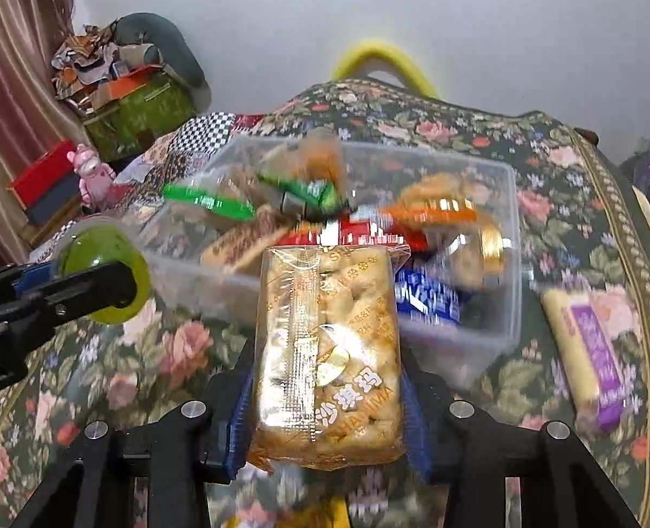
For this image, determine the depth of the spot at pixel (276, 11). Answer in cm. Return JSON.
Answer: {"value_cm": 111}
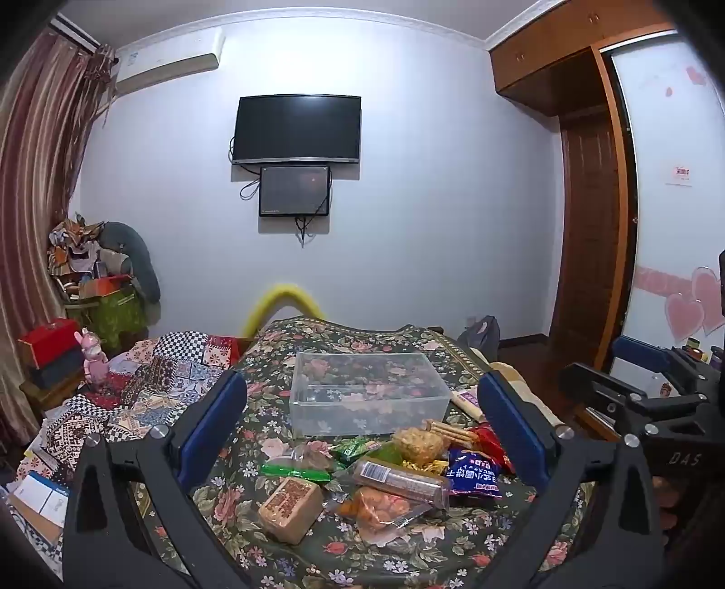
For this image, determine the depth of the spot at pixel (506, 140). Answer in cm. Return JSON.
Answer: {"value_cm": 165}
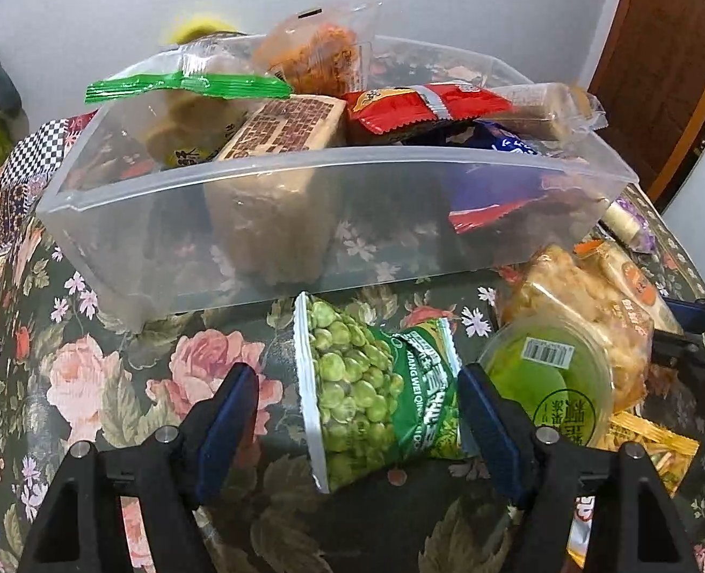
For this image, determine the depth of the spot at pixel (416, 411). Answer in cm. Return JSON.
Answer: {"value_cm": 9}
